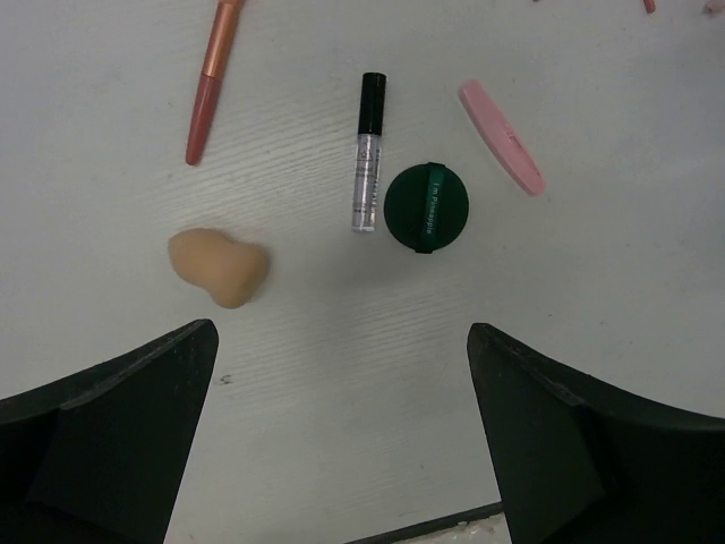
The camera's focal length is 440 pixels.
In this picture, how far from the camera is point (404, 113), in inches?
Roughly 10 in

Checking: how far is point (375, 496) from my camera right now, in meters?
Roughly 0.30 m

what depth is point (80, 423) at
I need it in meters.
Roughly 0.08 m

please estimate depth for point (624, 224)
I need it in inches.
Roughly 11 in

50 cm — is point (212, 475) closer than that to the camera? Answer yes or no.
Yes

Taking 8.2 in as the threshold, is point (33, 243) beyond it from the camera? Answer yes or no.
Yes

